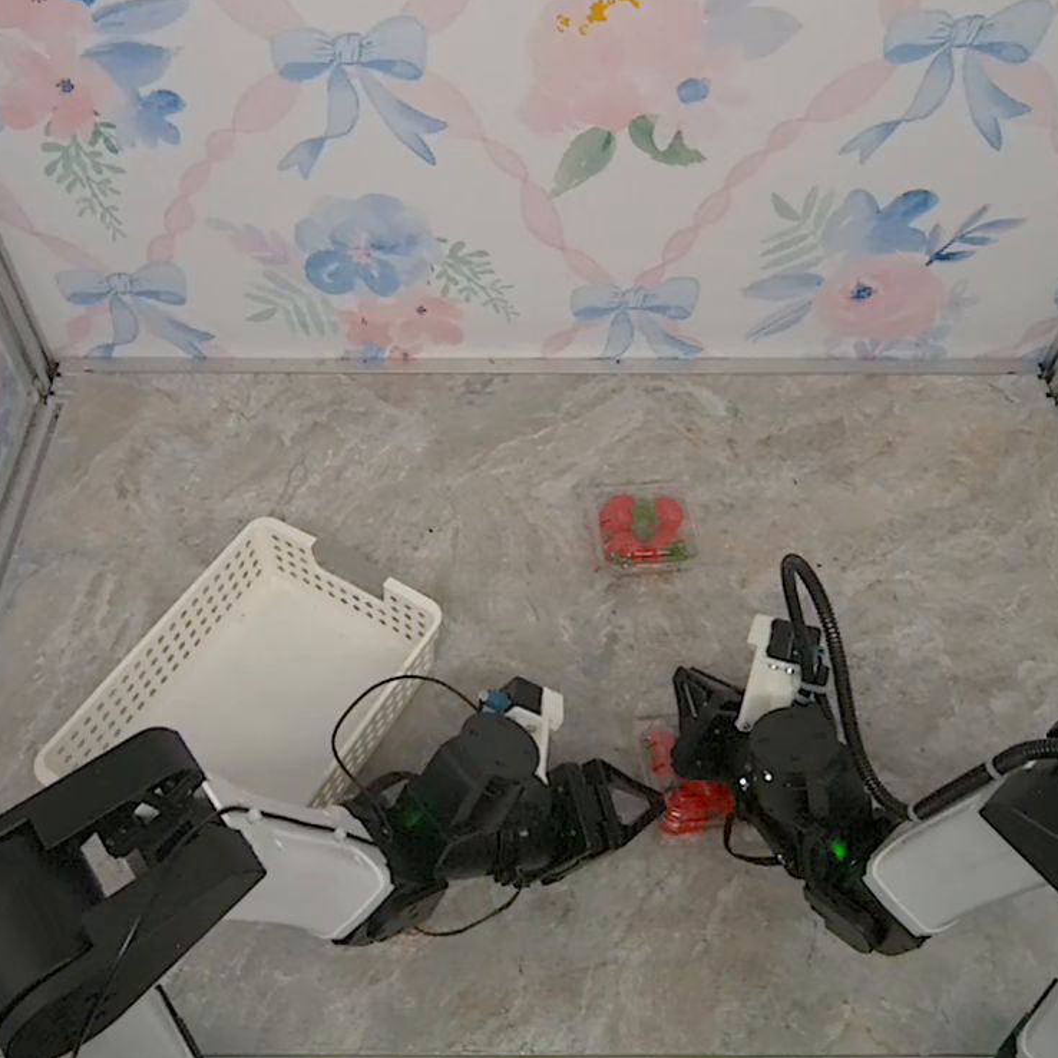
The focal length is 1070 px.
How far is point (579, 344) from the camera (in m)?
1.248
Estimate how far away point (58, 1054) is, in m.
0.466
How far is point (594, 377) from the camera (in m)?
1.232
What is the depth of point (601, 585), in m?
1.053
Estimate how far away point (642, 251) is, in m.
1.157
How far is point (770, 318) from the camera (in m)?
1.228
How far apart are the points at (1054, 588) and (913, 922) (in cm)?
51.4
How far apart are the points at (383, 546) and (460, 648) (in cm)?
14.1
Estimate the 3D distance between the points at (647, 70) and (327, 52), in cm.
29.7
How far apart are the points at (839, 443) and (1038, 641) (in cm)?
28.2
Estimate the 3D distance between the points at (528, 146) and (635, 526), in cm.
38.9
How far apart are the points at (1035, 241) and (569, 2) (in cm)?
57.0
